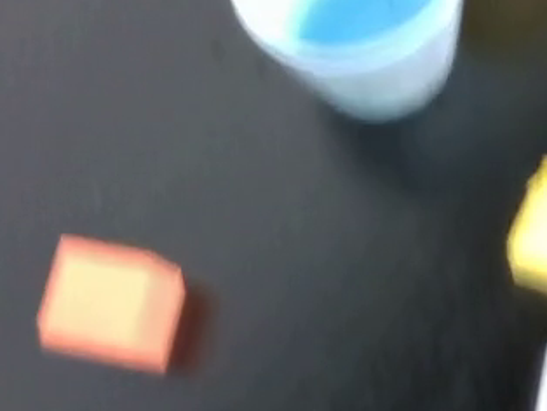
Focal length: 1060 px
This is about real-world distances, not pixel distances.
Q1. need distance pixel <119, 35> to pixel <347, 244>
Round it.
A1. 14 cm

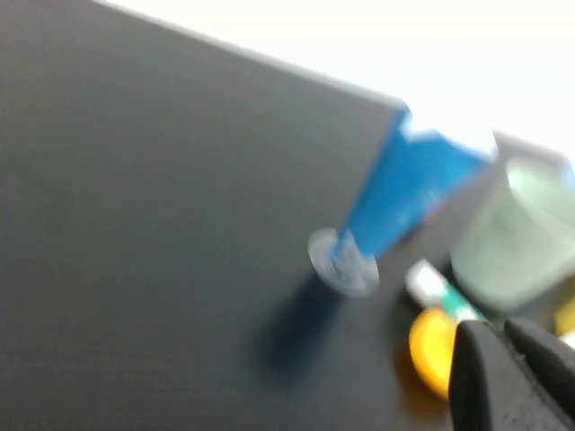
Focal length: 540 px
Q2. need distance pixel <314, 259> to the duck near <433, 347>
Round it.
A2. 9 cm

